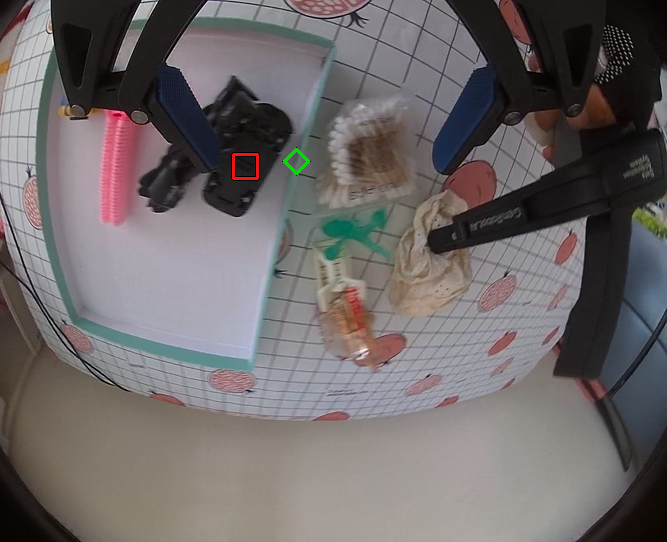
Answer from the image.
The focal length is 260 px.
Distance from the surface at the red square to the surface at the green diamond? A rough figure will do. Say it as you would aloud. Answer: thirty-one millimetres
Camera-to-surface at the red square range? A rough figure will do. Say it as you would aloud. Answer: one hundred forty-two millimetres
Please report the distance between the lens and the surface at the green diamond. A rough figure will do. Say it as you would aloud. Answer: one hundred forty-eight millimetres
